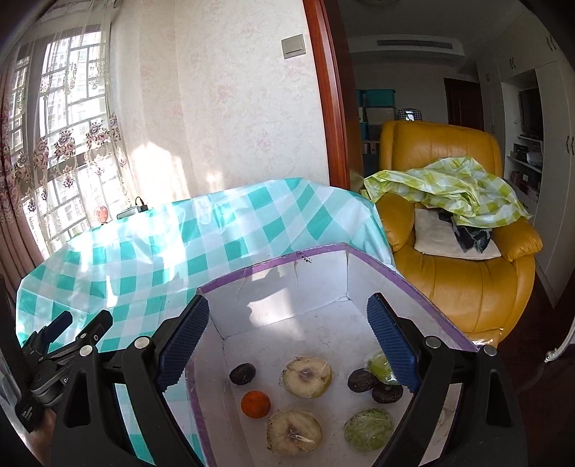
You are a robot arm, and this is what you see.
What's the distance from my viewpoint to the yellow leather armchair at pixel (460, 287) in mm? 633
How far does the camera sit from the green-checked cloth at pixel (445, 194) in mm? 807
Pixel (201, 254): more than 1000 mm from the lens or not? No
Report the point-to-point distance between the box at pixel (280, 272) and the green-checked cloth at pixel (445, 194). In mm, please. 895
